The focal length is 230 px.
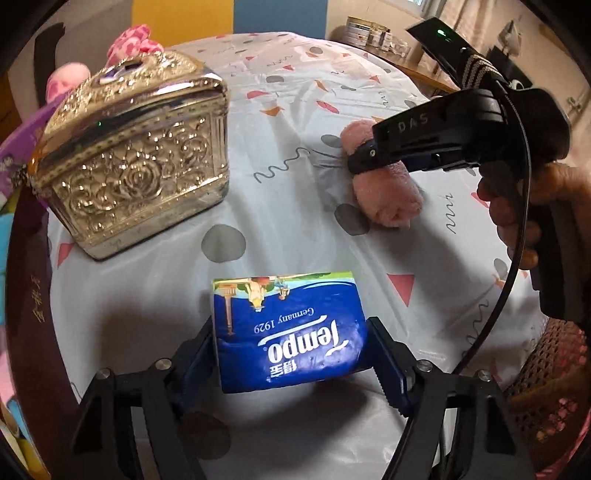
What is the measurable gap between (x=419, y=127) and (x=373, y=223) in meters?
0.090

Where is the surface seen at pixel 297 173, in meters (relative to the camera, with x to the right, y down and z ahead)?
(0.003, -0.074, 0.191)

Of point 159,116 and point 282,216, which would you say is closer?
point 159,116

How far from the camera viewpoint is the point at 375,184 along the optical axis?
160 mm

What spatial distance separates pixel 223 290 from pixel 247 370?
3.7 centimetres

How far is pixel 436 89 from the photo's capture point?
702 mm

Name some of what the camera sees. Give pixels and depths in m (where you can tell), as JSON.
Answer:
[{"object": "embossed silver metal box", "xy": [137, 159], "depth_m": 0.088}, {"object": "woven chair", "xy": [554, 369]}, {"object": "blue Tempo tissue pack", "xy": [290, 332], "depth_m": 0.094}]

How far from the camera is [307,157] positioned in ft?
0.668

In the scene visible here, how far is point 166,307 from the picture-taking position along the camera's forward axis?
119 mm

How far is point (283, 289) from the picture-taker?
0.336 feet

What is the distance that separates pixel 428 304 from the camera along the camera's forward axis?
14.4 centimetres

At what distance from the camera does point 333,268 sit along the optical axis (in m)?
0.149

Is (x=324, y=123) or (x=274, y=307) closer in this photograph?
(x=274, y=307)

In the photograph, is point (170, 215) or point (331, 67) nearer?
point (170, 215)

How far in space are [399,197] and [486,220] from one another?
177mm

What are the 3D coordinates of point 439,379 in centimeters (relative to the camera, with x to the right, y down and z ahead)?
(5.4, 4.5, 6.1)

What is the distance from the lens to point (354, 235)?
0.544 ft

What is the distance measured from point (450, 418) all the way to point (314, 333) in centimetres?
12.9
